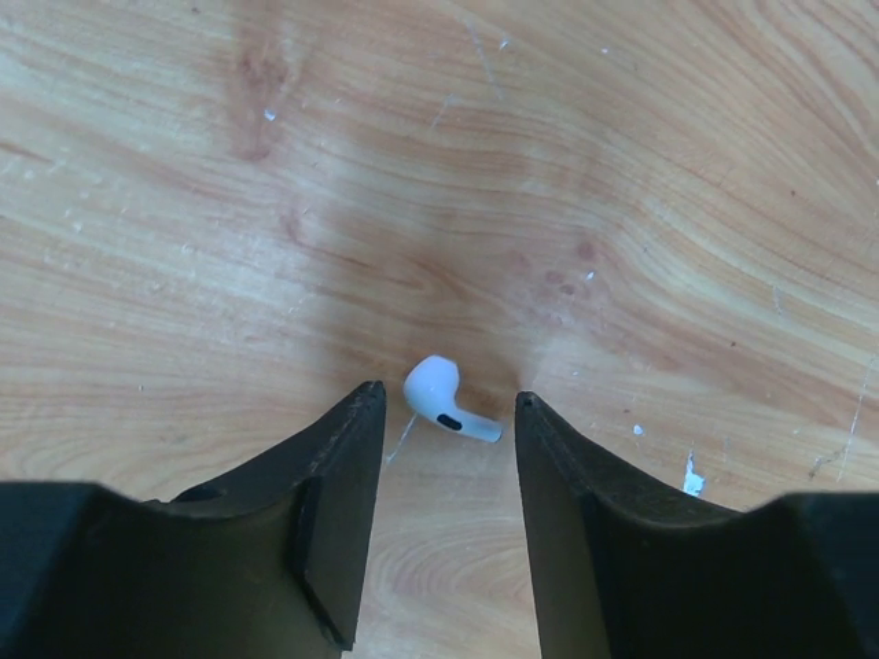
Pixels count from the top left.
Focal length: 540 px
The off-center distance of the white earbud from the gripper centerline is 0.4 centimetres left.
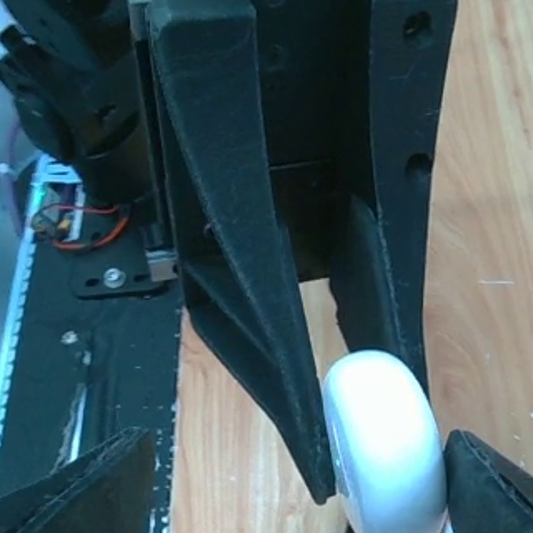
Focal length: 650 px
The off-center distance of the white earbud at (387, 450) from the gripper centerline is 2.0 centimetres right.
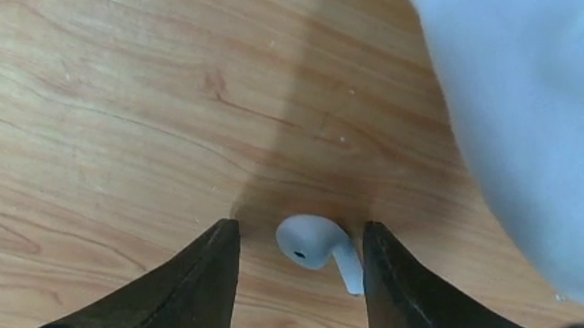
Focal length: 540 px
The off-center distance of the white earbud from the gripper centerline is 0.3 centimetres right.
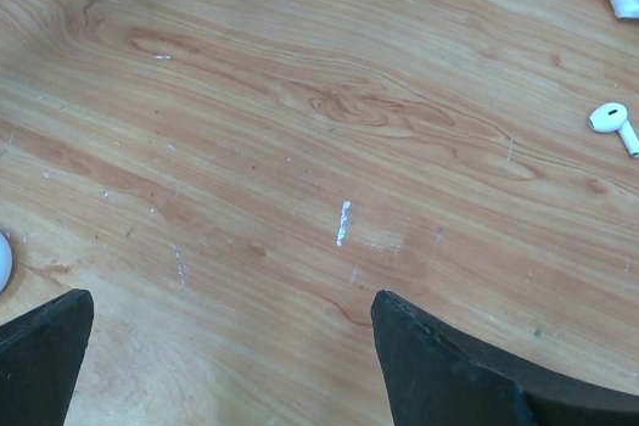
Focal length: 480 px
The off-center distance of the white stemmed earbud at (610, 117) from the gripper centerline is 20.1 centimetres right.
